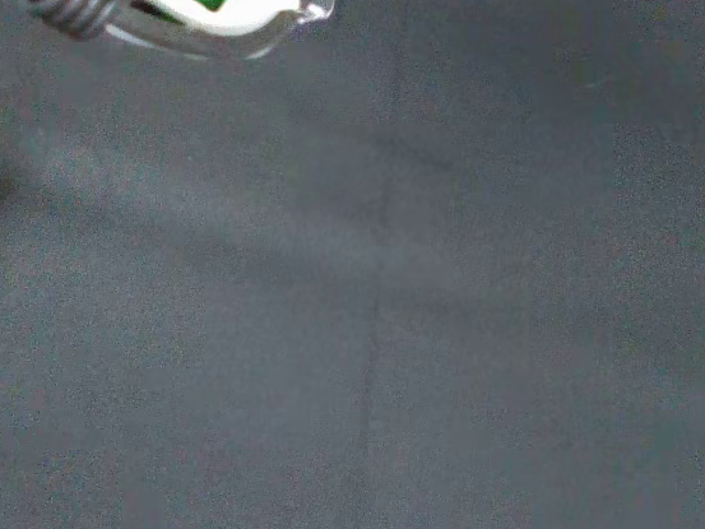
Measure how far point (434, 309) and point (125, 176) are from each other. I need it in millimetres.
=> Around 145 millimetres, point to point.
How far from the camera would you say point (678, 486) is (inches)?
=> Close to 14.1 inches.
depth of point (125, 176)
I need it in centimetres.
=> I'd say 32.5 centimetres.
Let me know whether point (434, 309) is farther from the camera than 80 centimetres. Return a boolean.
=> false
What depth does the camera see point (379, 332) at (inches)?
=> 13.3 inches, roughly.
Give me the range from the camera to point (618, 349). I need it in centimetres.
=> It's 38.1 centimetres away.
